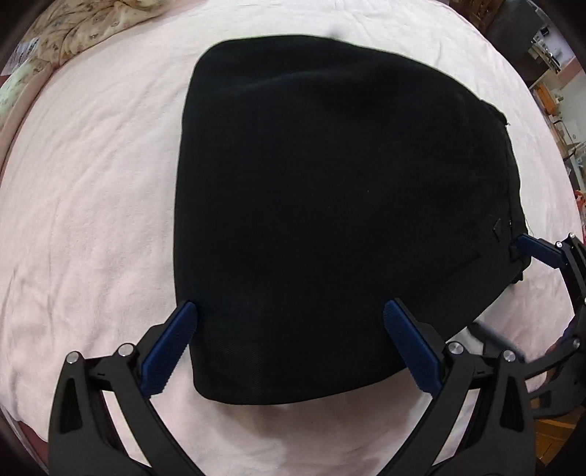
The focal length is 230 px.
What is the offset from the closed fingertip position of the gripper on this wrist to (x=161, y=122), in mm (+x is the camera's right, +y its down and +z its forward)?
(-118, -141, 29)

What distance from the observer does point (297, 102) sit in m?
0.118

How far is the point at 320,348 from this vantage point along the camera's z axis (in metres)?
0.108

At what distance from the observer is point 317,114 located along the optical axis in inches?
4.71

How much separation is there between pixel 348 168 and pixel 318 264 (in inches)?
2.15

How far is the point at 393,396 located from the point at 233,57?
0.274 meters

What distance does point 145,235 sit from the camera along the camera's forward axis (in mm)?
138

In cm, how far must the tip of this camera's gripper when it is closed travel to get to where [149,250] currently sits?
10.4

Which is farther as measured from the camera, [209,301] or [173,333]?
[209,301]

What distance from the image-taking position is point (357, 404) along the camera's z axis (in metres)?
0.124

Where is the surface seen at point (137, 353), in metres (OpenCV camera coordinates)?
(-0.057, 0.042, 0.061)

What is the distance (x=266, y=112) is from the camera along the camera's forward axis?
115 millimetres

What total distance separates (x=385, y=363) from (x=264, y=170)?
0.125 m

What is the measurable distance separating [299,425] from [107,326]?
0.158m

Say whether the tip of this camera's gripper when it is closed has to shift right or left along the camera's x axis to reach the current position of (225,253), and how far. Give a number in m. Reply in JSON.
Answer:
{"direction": "left", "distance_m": 0.034}

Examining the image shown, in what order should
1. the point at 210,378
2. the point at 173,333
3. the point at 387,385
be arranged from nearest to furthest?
the point at 173,333 → the point at 210,378 → the point at 387,385

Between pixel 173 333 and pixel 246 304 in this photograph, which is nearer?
pixel 173 333

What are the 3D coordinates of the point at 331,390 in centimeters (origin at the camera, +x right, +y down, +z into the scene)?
(2.2, 8.4, 10.5)

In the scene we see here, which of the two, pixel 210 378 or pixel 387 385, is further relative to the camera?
pixel 387 385

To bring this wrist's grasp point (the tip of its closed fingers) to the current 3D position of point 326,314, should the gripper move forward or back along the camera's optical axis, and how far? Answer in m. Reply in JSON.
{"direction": "back", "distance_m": 0.020}

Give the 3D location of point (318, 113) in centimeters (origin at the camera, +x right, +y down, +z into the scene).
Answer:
(1.6, -7.6, 12.0)

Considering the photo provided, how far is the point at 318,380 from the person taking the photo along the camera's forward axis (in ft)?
0.344

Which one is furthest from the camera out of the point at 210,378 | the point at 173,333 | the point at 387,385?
the point at 387,385

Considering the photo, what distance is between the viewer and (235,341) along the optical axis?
0.105m

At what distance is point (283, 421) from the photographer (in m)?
0.117

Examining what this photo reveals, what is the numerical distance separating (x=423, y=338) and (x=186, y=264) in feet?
0.390

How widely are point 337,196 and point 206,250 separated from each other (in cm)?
7.4
